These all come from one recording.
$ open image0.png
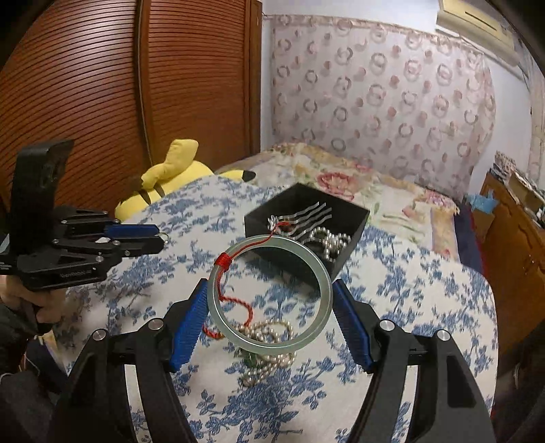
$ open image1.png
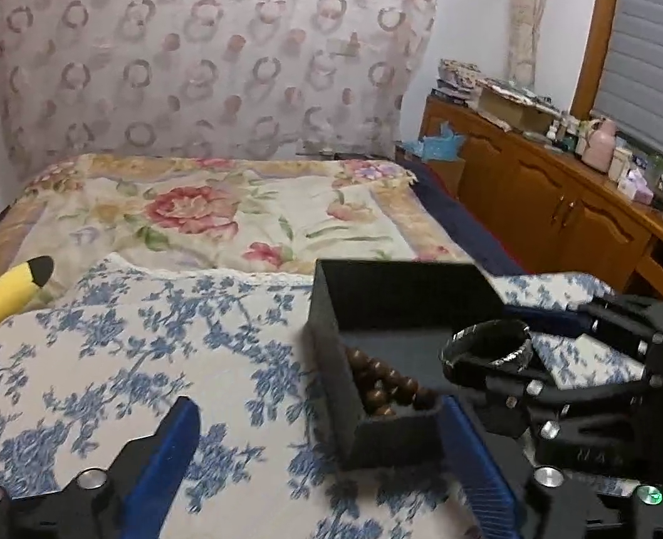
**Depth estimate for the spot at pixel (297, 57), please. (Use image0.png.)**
1.561 m

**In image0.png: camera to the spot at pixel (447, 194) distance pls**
1.492 m

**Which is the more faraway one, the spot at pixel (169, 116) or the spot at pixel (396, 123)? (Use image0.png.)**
The spot at pixel (396, 123)

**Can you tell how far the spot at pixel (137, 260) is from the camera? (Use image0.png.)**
0.270 m

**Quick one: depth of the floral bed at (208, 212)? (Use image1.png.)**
0.983 m

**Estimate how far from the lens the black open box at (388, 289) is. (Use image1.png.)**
0.279 m

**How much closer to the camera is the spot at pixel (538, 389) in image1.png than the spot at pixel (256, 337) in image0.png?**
0.044 m

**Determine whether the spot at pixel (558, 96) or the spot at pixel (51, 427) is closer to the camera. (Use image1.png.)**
The spot at pixel (51, 427)

